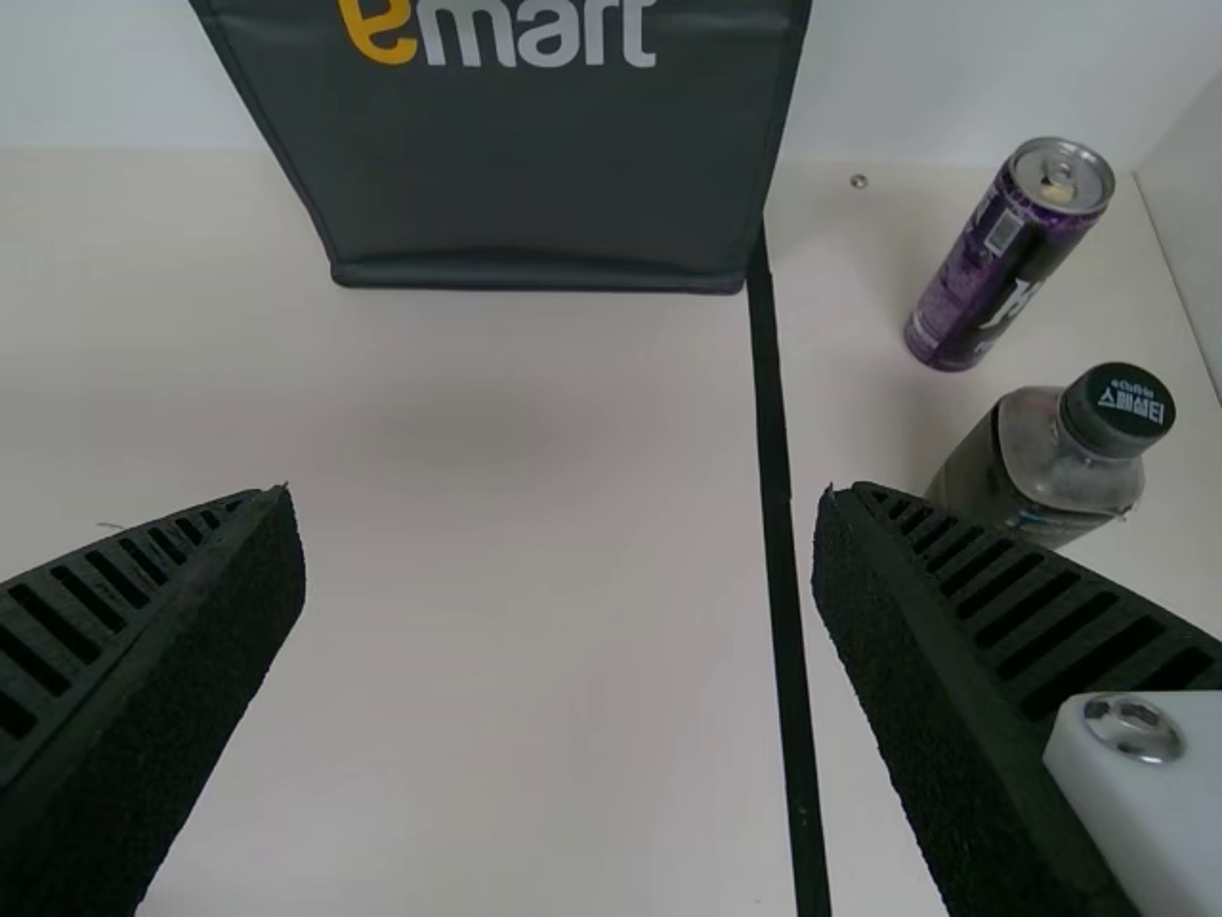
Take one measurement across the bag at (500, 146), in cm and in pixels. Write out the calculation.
Actual span ≈ 29.1 cm
Edge pixels: (272, 146), (778, 146)
Span in the image = 778 - 272 = 506 px
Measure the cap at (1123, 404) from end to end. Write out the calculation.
Actual span ≈ 4.2 cm
Edge pixels: (1077, 441), (1157, 378)
Span in the image = √((1157 - 1077)² + (441 - 378)²) = 102 px
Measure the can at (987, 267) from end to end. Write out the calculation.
Actual span ≈ 15.5 cm
Edge pixels: (915, 354), (1087, 149)
Span in the image = √((1087 - 915)² + (354 - 149)²) = 268 px
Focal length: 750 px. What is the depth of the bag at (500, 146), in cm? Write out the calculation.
Distance = focal length × actual span / span in the image = 750 × 29.1 / 506 = 43.1 cm
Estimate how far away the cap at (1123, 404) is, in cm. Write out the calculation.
Distance = focal length × actual span / span in the image = 750 × 4.2 / 102 = 30.9 cm
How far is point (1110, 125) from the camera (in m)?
0.56
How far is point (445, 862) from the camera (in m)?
0.38
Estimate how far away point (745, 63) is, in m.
0.37
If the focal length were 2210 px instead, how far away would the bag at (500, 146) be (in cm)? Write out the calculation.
Distance = focal length × actual span / span in the image = 2210 × 29.1 / 506 = 127.1 cm
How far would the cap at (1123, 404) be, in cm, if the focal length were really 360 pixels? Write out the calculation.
Distance = focal length × actual span / span in the image = 360 × 4.2 / 102 = 14.8 cm
